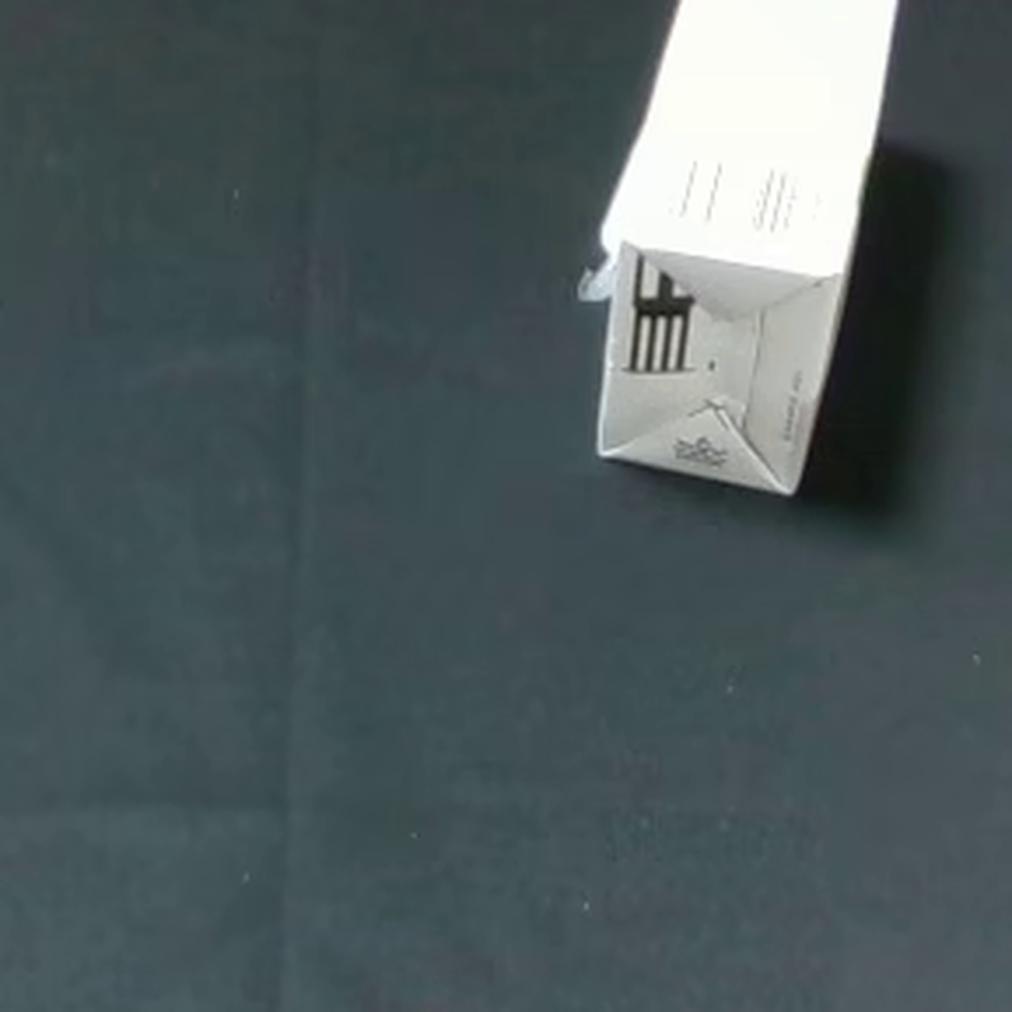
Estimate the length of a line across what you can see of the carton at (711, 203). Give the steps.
Physical size ≈ 4.5 cm
Endpoints: (616, 183), (856, 234)
Apparent size = √((856 − 616)² + (234 − 183)²) = 245 px
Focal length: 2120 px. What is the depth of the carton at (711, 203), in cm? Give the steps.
Depth = focal length × physical size / apparent size = 2120 × 4.5 / 245 = 38.9 cm
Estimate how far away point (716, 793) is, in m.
0.402
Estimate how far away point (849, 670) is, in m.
0.416
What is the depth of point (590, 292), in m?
0.465
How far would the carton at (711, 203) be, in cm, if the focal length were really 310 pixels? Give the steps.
Depth = focal length × physical size / apparent size = 310 × 4.5 / 245 = 5.7 cm
